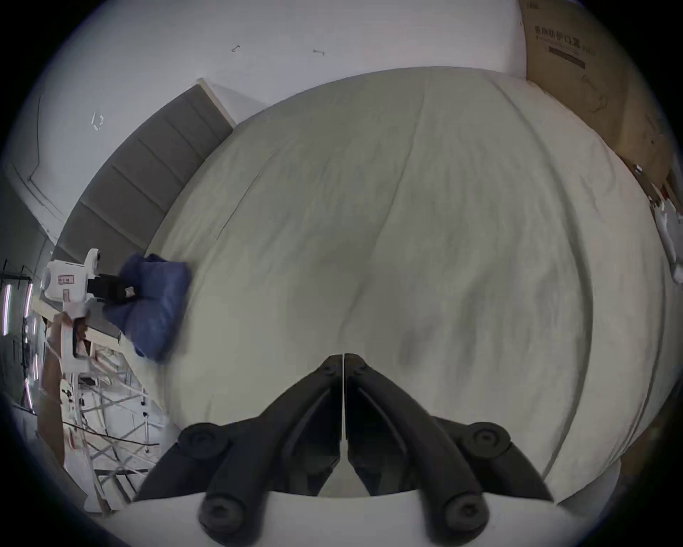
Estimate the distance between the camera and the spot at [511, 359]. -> 0.104 m
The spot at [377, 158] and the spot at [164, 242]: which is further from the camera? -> the spot at [164, 242]
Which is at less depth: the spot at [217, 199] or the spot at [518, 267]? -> the spot at [518, 267]
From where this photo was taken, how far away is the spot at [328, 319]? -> 0.167 m
